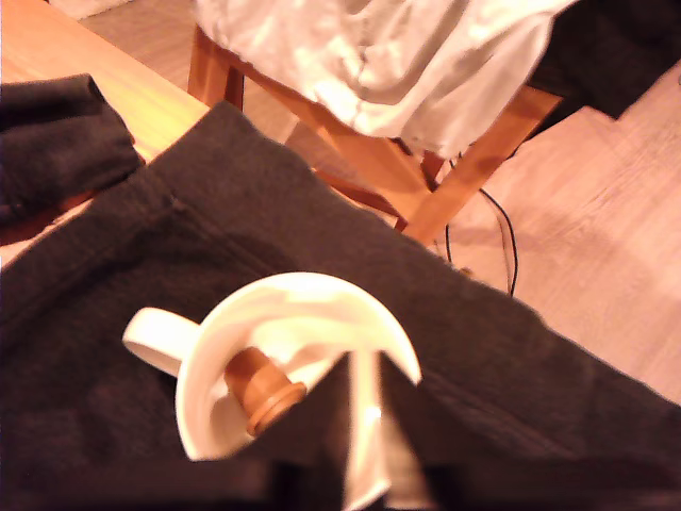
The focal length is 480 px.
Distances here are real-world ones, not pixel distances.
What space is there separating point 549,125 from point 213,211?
299mm

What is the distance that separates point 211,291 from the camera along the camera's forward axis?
0.794 feet

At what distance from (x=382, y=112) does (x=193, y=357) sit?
11.91 inches

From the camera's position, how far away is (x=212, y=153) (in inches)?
10.37

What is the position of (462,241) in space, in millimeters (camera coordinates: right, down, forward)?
(300, -47, 1213)

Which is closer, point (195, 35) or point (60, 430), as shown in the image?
point (60, 430)

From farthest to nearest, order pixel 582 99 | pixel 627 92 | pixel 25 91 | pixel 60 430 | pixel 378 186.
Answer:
pixel 378 186 → pixel 582 99 → pixel 627 92 → pixel 25 91 → pixel 60 430

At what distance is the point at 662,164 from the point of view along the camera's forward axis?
4.928 ft

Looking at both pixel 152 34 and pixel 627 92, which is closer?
pixel 627 92

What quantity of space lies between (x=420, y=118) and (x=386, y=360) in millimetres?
292

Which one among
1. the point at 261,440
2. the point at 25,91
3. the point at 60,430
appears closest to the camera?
the point at 261,440

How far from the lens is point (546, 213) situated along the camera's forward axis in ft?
4.298

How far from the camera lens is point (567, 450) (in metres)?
0.250

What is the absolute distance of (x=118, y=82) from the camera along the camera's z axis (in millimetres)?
284

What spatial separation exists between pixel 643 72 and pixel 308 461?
29.6 cm

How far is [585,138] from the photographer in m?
1.468

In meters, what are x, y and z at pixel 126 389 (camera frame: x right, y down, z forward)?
(-0.098, 0.058, 0.217)

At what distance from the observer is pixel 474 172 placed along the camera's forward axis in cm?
40.3

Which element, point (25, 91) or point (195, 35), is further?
point (195, 35)

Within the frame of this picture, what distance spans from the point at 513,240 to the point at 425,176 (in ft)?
2.881

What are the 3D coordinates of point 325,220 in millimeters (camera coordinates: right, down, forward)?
(-11, -22, 270)

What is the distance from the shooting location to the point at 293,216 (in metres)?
0.264
